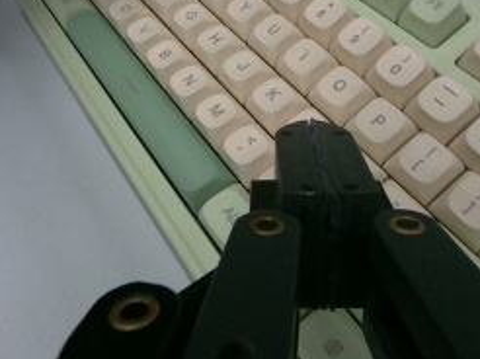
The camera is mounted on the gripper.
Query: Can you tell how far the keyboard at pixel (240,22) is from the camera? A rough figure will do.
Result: Approximately 0.18 m
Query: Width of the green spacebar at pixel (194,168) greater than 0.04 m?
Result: No
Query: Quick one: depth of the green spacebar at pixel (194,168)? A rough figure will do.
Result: Approximately 0.14 m
